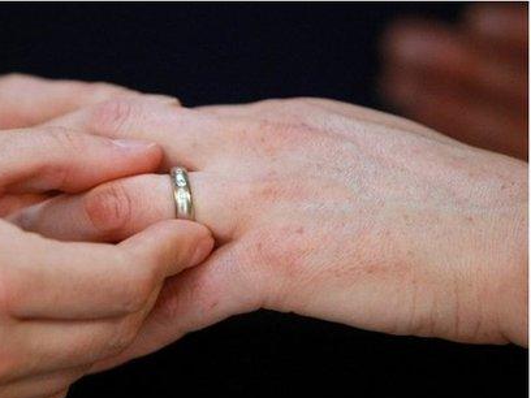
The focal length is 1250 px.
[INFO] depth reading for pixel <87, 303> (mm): 396
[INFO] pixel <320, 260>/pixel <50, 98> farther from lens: pixel <50, 98>
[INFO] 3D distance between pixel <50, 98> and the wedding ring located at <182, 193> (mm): 92
